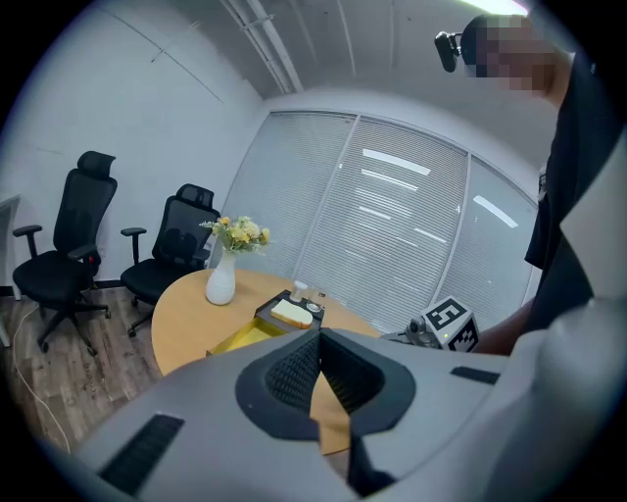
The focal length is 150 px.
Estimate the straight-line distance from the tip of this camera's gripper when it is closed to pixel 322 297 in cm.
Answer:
47.1

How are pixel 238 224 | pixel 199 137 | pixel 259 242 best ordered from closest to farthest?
pixel 238 224
pixel 259 242
pixel 199 137

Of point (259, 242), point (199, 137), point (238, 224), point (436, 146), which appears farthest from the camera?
point (199, 137)

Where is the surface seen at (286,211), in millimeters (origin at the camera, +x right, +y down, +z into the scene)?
(-261, -374, 1305)

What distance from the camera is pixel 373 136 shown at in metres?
1.084

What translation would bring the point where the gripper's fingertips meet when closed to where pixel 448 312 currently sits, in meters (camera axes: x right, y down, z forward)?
(0.191, 0.037, 0.059)

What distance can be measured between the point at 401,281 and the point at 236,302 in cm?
108.2

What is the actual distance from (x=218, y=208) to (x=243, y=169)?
536mm

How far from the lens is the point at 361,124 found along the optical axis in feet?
3.642

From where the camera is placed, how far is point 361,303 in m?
1.108

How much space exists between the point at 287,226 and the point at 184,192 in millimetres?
990

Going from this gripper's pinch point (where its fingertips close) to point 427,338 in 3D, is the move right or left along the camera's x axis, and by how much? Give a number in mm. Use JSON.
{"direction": "right", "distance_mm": 158}

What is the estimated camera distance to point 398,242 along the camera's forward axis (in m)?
1.037

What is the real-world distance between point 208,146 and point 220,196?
568 mm

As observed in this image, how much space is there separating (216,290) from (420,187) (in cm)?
145.2

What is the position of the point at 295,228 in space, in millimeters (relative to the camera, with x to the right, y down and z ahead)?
(-174, -205, 1276)

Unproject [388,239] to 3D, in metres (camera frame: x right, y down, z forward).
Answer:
(0.558, -0.096, 1.059)

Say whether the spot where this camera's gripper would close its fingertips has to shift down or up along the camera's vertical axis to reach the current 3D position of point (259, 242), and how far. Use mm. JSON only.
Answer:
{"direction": "up", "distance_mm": 90}

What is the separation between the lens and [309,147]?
1257 mm

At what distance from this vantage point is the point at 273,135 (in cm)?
137.9

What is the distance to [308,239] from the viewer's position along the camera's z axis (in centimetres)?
123.3

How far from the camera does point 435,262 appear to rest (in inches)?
37.09

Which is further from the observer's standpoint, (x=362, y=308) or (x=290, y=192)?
(x=290, y=192)

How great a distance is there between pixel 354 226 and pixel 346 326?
742mm

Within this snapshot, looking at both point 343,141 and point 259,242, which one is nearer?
point 259,242

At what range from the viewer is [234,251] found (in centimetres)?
46.2
